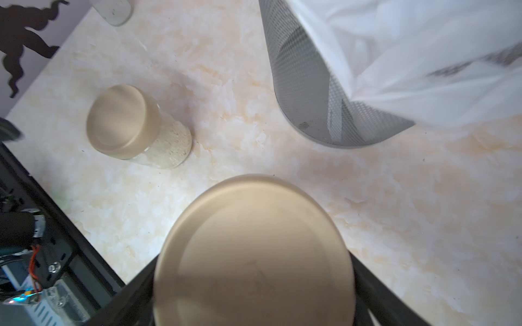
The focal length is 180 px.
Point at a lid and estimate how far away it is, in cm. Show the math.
Position in the image: (254, 247)
Endpoints: (161, 250), (347, 250)
Span in pixels = 347 − 161 = 186 px
Real span ≈ 7.5 cm
Depth = focal length × real span / span in pixels = 180 × 7.5 / 186 = 7.3 cm
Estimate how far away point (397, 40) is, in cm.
6.5
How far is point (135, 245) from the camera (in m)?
0.292
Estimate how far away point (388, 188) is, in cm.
25.1
